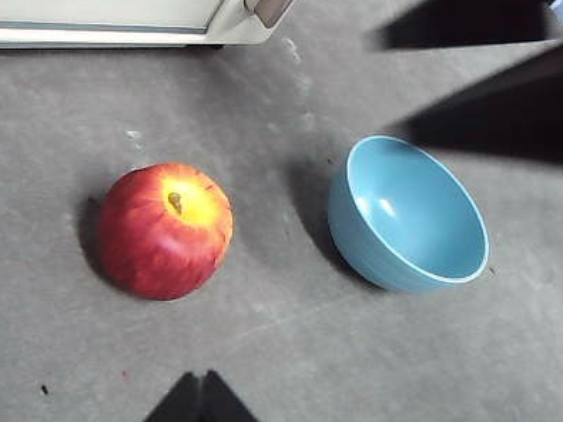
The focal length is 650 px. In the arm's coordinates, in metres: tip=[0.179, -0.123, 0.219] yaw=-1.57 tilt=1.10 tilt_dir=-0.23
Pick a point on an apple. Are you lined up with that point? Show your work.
Apple: pixel (163, 233)
Going straight down, the gripper lands: below the image
Offset right in the image ≈ 0.038 m
Offset up in the image ≈ 0.158 m
Image right, in the arm's axes = (cos(yaw), sin(yaw)) = (cos(-1.57), sin(-1.57)) = (0.001, -1.000)
Image up, in the arm's axes = (-sin(yaw), cos(yaw)) = (1.000, 0.001)
Move = offset right × image right + offset up × image up = 0.038 × (0.001, -1.000) + 0.158 × (1.000, 0.001) = (0.158, -0.038) m
Goal = tip + move = (0.179, -0.123) + (0.158, -0.038) = (0.337, -0.161) m
Length of the move = √(0.158² + (-0.038)²) = 0.163 m
Lined up (within 0.02 m)? 0.163 ≥ 0.02, so no
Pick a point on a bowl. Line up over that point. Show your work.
Bowl: pixel (408, 211)
Going straight down, the gripper lands: below the image
Offset right in the image ≈ 0.253 m
Offset up in the image ≈ 0.280 m
Image right, in the arm's axes = (cos(yaw), sin(yaw)) = (cos(-1.57), sin(-1.57)) = (0.001, -1.000)
Image up, in the arm's axes = (-sin(yaw), cos(yaw)) = (1.000, 0.001)
Move = offset right × image right + offset up × image up = 0.253 × (0.001, -1.000) + 0.280 × (1.000, 0.001) = (0.280, -0.253) m
Goal = tip + move = (0.179, -0.123) + (0.280, -0.253) = (0.459, -0.376) m
Length of the move = √(0.280² + (-0.253)²) = 0.377 m
Lined up already (within 0.02 m)? 0.377 ≥ 0.02, so no
